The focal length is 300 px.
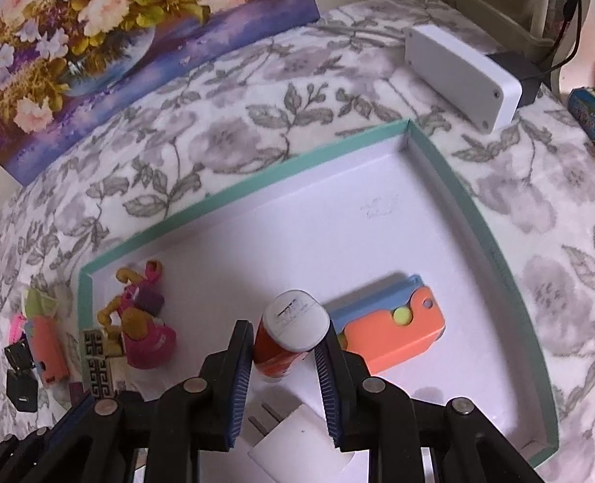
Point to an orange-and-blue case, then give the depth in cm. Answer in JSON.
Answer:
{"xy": [391, 330], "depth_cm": 14.4}

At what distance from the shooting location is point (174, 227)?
21.1cm

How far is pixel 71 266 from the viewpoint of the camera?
25.8 centimetres

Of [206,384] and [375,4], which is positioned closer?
[206,384]

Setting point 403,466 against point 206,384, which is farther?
point 206,384

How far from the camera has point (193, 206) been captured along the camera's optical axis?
201mm

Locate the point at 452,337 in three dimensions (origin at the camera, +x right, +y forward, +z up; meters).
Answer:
(0.093, 0.153, -0.056)

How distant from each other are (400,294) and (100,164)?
14.51 inches

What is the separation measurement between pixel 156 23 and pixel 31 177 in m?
0.369

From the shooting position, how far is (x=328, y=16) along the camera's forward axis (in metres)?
0.319

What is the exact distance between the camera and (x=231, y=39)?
317 millimetres

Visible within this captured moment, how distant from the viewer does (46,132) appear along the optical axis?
331 millimetres

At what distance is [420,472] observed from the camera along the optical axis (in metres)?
0.046

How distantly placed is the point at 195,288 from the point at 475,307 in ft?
0.624

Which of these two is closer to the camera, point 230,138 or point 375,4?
point 230,138

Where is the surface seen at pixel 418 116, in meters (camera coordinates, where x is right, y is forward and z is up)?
(0.103, 0.221, 0.105)

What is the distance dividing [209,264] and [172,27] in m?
0.311

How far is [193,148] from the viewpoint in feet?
0.881
